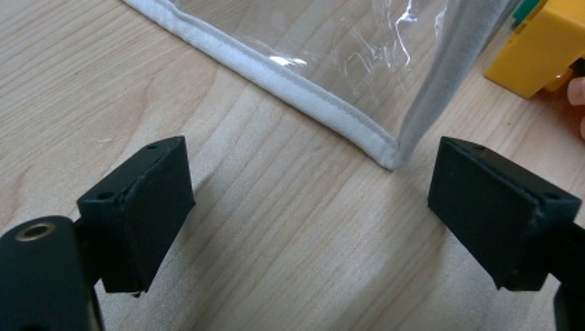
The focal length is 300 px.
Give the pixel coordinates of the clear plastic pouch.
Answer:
(385,148)

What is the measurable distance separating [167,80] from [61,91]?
4.1cm

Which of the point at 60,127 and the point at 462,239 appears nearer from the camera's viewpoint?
the point at 462,239

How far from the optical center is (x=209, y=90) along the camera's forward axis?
11.7 cm

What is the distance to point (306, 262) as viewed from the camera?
0.304 feet

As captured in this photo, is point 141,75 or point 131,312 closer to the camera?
point 131,312

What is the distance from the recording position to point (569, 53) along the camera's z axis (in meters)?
0.097

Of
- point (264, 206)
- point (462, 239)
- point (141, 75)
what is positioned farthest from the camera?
point (141, 75)

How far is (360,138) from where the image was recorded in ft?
0.344

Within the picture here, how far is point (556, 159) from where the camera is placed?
10.9 centimetres

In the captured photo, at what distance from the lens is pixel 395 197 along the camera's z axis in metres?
0.101

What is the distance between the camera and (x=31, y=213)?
9.7 centimetres

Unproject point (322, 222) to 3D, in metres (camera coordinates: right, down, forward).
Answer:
(0.010, 0.019, 0.098)

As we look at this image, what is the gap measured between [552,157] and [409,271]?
0.233ft

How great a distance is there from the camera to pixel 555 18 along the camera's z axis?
93mm

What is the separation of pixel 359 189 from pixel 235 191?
0.139 ft

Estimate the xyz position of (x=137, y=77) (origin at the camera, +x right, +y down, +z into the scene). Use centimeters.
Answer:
(-6.2, -3.5, 11.9)

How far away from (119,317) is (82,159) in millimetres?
56
